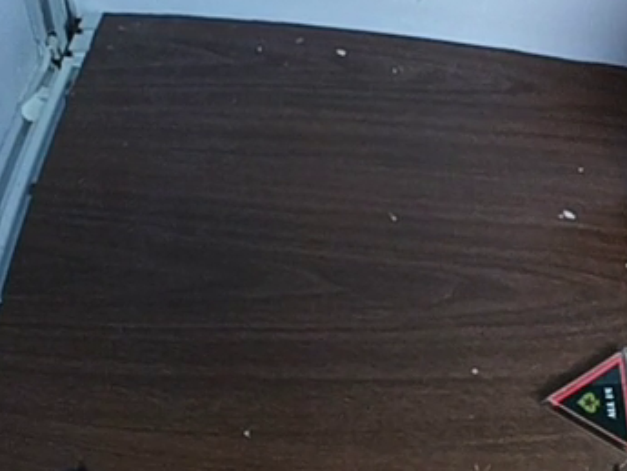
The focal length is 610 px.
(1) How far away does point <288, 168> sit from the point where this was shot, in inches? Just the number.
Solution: 15.8
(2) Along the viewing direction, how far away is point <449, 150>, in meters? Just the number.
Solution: 0.424
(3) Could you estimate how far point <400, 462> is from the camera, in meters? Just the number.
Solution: 0.301
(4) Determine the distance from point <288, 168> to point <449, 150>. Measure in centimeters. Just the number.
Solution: 11.7
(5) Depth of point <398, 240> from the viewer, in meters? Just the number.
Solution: 0.377
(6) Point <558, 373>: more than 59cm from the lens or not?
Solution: no
